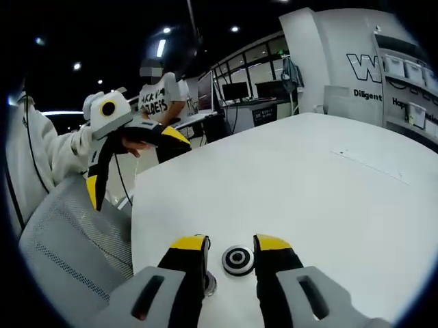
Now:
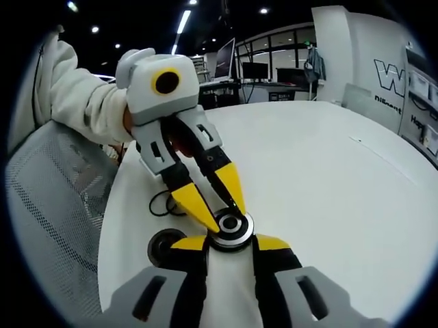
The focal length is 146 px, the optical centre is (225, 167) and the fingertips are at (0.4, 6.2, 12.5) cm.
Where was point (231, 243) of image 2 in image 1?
[238, 270]
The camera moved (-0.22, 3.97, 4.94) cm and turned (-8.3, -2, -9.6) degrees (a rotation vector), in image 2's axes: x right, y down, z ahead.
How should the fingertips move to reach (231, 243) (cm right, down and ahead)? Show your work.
Match in image 1: (238, 270)
Lens distortion: too large to triangulate
Depth ≈ 10.7 cm
Right of the camera ≈ 0.5 cm
Down from the camera ≈ 6.2 cm
Offset = (right, down, depth) - fingertips = (0.5, 6.2, 10.7) - (0.4, 6.2, 12.5) = (0.1, 0.0, -1.8) cm
Would the fingertips close on that exact spot? yes
